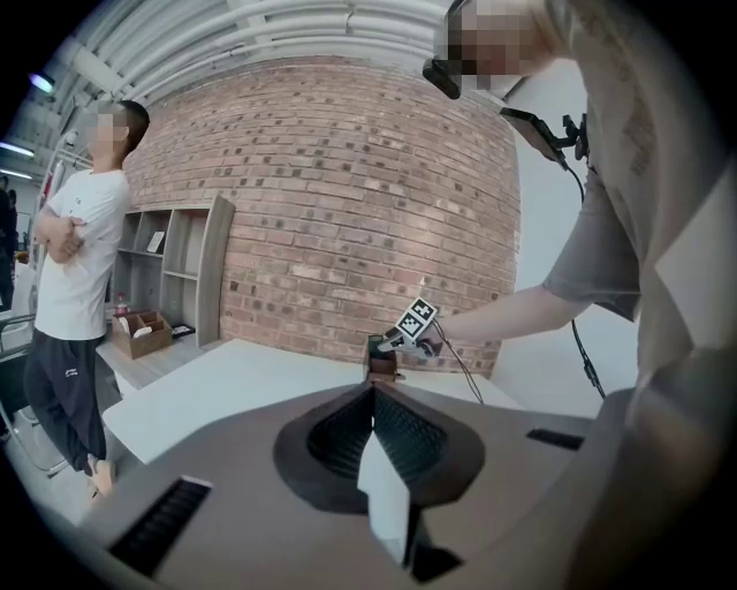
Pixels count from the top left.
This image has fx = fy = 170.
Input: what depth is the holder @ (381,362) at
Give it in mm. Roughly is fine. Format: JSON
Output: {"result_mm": 586}
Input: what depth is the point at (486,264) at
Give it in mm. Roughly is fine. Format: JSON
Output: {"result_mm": 734}
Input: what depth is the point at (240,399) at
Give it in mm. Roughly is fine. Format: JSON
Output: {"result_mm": 358}
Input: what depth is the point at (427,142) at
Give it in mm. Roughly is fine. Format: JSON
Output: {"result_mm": 653}
